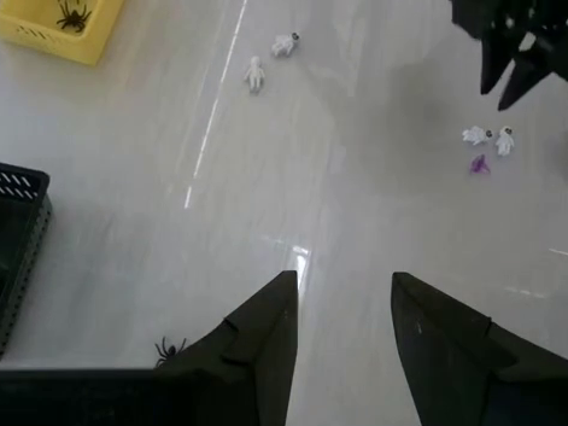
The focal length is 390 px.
In terms of the image's left and right, which way does the small purple trinket located at [480, 168] go to reach the yellow basket located at [9, 18]?
Answer: left
Given a maximum fingertip travel of 0.6 metres, is the black spider located at [72, 18] within reach of the gripper? Return a boolean.
Answer: True
Picture-wise, does getting the small purple trinket located at [480, 168] to the yellow basket located at [9, 18] require moving it down or up?
Answer: up
